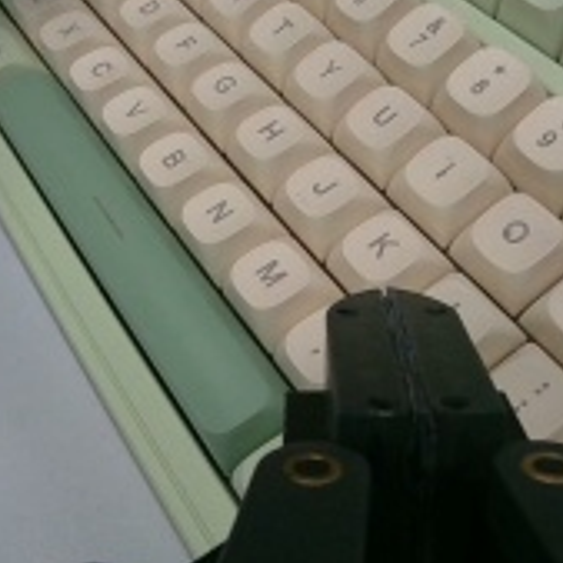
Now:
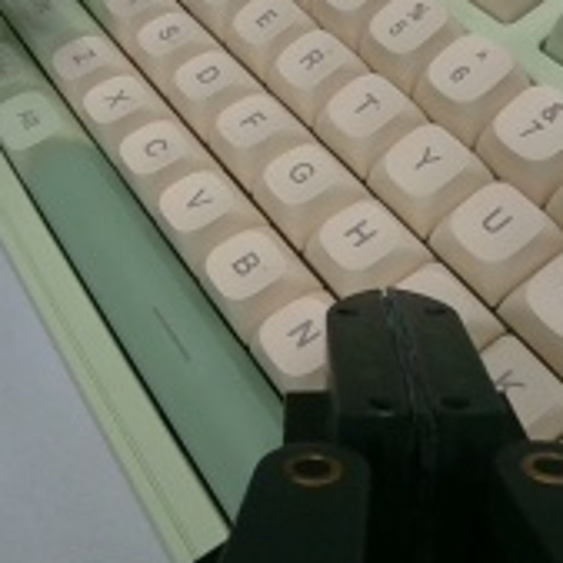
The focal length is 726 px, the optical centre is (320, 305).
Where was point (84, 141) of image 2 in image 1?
[41, 69]
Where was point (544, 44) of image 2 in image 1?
out of view
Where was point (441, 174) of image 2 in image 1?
[342, 82]
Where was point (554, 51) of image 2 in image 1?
out of view
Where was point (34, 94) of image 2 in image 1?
out of view
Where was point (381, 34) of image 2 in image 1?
out of view
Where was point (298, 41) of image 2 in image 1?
out of view
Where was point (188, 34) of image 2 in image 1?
out of view
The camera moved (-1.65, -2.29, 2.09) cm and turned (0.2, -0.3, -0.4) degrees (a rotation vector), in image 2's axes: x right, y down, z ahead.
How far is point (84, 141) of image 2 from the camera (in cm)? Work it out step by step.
Match in image 1: (41, 69)
Lens distortion: small
Without the rotation = (41, 69) rotated by (-0.2, 0.3, 0.4) degrees = (47, 70)
Disparity in y = 70 − 141 = -71 px
Pixels from centre = 70 − 305 = -235 px
Depth = (focal length × move down − pixels from centre × move ahead) / disparity = (726 × (-2.29) − (-235) × 2.09) / (-71) = (-1662.54 − (-491.15)) / (-71) = -1171.39 / (-71) = 16.5 cm
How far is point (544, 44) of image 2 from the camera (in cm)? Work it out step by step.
Match in image 1: out of view, so can't triangulate
Estimated depth ≈ 14.9 cm
